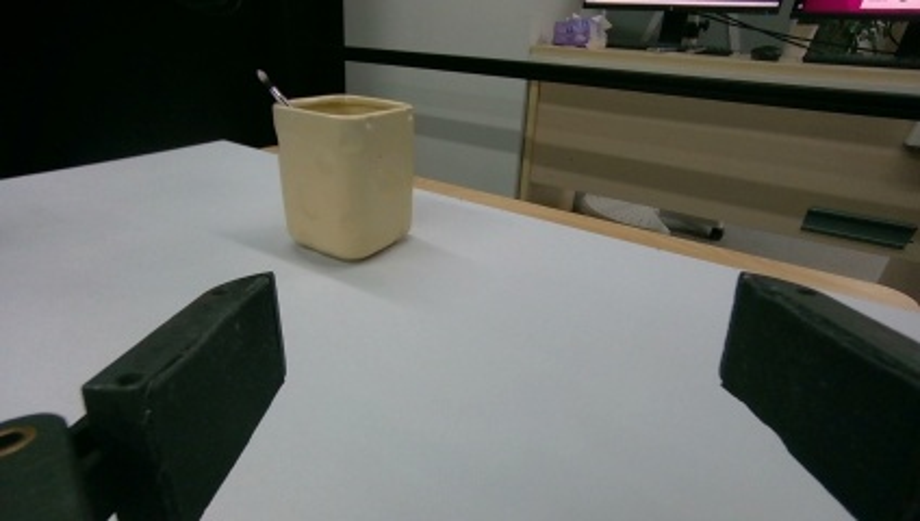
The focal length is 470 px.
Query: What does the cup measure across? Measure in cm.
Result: 9.4
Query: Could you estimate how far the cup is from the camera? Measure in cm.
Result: 31.8
